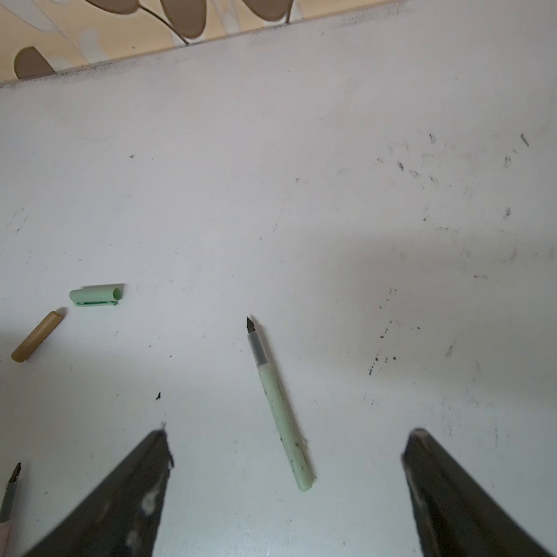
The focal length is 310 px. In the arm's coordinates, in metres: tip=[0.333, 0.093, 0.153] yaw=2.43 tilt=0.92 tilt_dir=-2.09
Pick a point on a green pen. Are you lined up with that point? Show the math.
Green pen: at (276, 400)
Spot straight below the gripper: (335, 433)
Offset right in the picture ≈ -0.041 m
Offset up in the picture ≈ 0.021 m
Picture right, in the arm's axes = (cos(yaw), sin(yaw)) = (cos(2.43), sin(2.43)) = (-0.757, 0.653)
Picture up, in the arm's axes = (-sin(yaw), cos(yaw)) = (-0.653, -0.757)
Move = offset right · picture right + offset up · picture up = -0.041 · (-0.757, 0.653) + 0.021 · (-0.653, -0.757) = (0.017, -0.043) m
New position = tip + move = (0.333, 0.093) + (0.017, -0.043) = (0.350, 0.050) m
Length of the move = √(0.017² + (-0.043)²) = 0.046 m
Lined up (within 0.02 m)? 0.046 ≥ 0.02, so no
